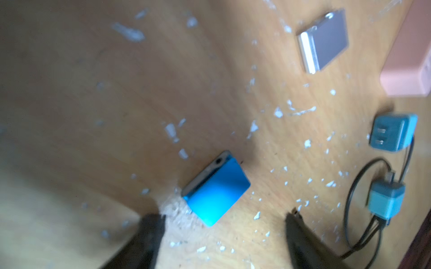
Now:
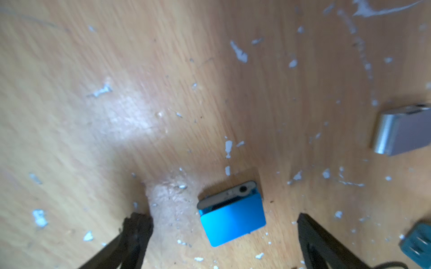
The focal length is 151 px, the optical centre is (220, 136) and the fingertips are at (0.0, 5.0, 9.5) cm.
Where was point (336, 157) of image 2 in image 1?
[279, 94]
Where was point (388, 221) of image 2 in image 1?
[351, 129]
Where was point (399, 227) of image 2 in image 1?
[362, 129]
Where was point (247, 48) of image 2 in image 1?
[137, 24]
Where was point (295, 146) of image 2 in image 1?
[237, 101]
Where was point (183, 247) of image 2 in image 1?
[179, 247]
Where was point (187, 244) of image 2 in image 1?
[182, 242]
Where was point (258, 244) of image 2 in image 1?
[251, 206]
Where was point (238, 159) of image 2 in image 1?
[188, 138]
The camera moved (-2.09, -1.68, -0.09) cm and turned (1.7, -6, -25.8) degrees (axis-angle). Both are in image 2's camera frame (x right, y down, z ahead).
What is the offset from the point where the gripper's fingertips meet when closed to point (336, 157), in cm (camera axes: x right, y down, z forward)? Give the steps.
In image 1: (279, 94)
Lens distortion: small
Without the rotation = (279, 94) rotated by (-1.7, 6, 25.8) degrees = (310, 131)
Shift in x = 310 − 336 = -26 px
Pixels from centre = 310 − 220 = 90 px
Depth = (focal length × move right − pixels from centre × move ahead) / shift = (151 × (-2.09) − 90 × (-0.09)) / (-26) = (-315.59 − (-8.1)) / (-26) = -307.49 / (-26) = 11.8 cm
Right of the camera = (x − centre x) × depth / focal length = (336 − 220) × 11.8 / 151 = 9.1 cm
Down from the camera = (y − centre y) × depth / focal length = (157 − 136) × 11.8 / 151 = 1.6 cm
Offset = (right, down, depth) − fingertips = (9.1, 1.6, 11.8) − (0.0, 5.0, 9.5) = (9.1, -3.4, 2.3) cm
Between the fingers? no
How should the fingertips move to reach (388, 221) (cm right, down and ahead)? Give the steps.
In image 1: (351, 129)
Lens distortion: small, but non-square pixels can throw off triangulation
Depth by eye ≈ 15.6 cm
Right of the camera ≈ 17.4 cm
Down from the camera ≈ 8.3 cm
Offset = (right, down, depth) − fingertips = (17.4, 8.3, 15.6) − (0.0, 5.0, 9.5) = (17.4, 3.3, 6.1) cm
Between the fingers? no
